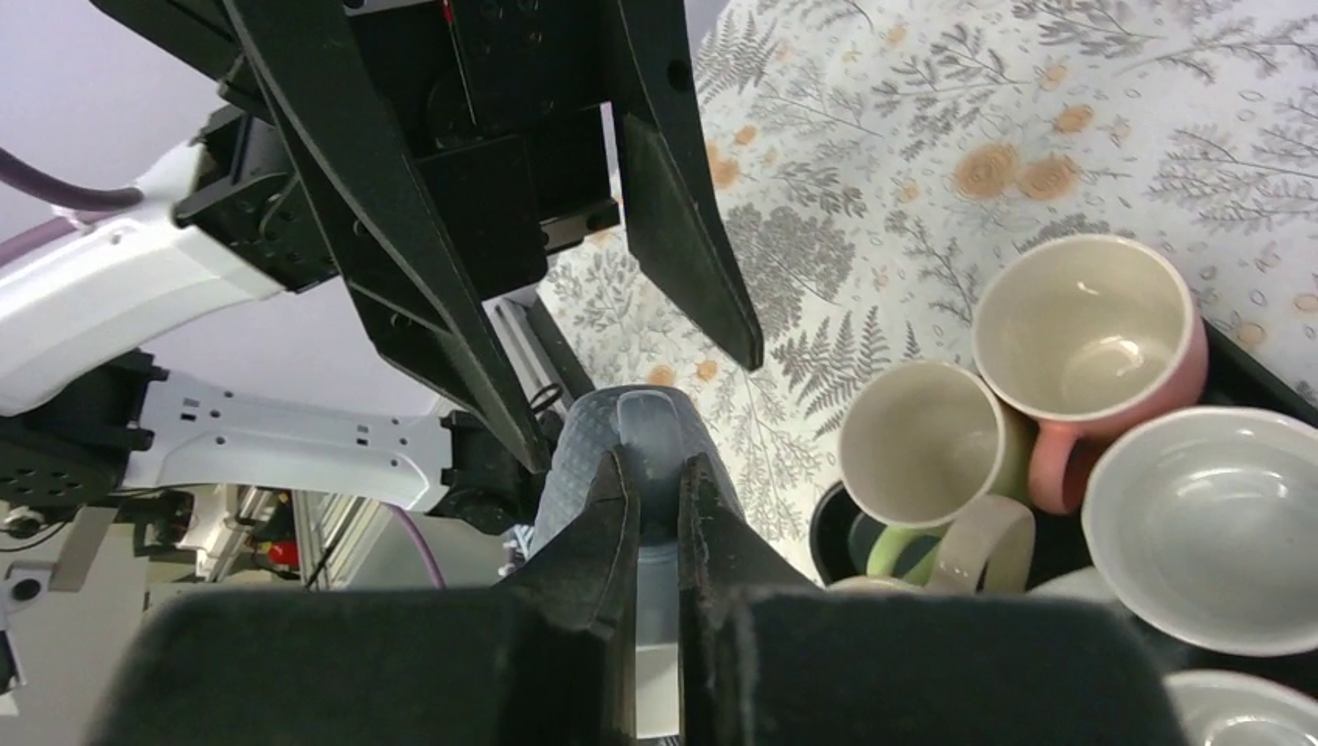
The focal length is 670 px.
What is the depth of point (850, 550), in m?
0.43
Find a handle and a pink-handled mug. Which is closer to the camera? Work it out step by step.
Handle: at (1054, 498), depth ≈ 28.3 cm
Pink-handled mug: at (1091, 342), depth ≈ 35.4 cm
Compare the depths: 28.3 < 35.4
Closer to the camera: handle
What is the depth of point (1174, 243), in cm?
35.1
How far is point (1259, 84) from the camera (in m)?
0.34
